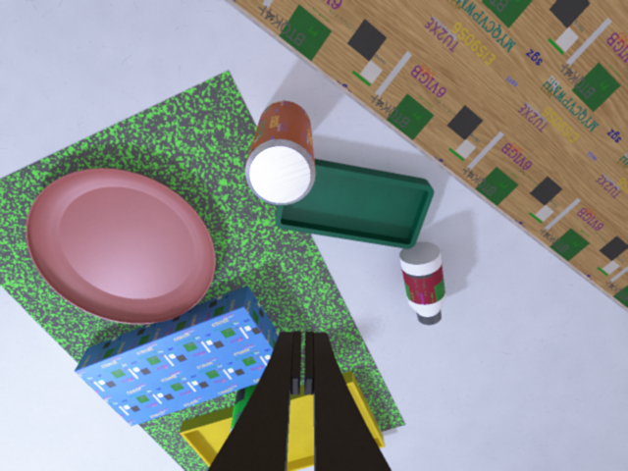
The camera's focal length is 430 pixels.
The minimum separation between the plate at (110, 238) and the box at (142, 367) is 5 mm.
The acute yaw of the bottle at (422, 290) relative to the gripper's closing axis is 74 deg.
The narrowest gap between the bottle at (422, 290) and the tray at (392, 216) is 7 mm.
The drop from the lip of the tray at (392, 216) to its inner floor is 14 mm.
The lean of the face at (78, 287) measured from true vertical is 69 deg.
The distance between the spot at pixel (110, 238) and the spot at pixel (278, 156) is 281 mm.
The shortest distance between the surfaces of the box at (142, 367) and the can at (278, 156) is 179 mm.
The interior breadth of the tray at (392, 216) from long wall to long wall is 68 mm.
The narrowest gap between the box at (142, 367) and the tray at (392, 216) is 101 mm.
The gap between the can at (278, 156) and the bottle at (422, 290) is 168 mm.
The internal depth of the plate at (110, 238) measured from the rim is 16 mm.
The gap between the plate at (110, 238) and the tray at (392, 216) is 75 mm.
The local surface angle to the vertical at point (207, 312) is 0 deg.
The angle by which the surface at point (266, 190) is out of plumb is 89 deg.
